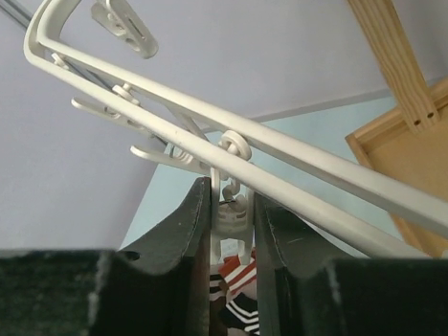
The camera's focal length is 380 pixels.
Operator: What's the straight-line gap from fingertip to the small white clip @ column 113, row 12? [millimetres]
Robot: 115mm
